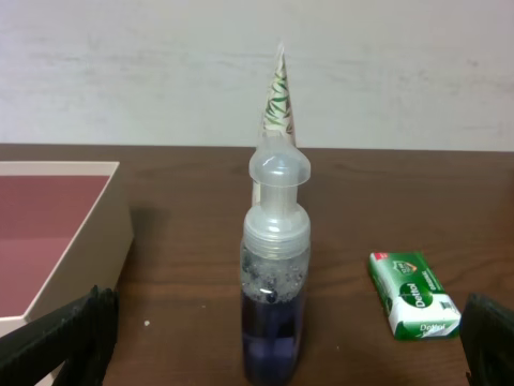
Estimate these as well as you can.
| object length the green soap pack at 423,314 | 8 centimeters. |
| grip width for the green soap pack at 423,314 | 5 centimeters. |
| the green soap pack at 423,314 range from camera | 28 centimeters. |
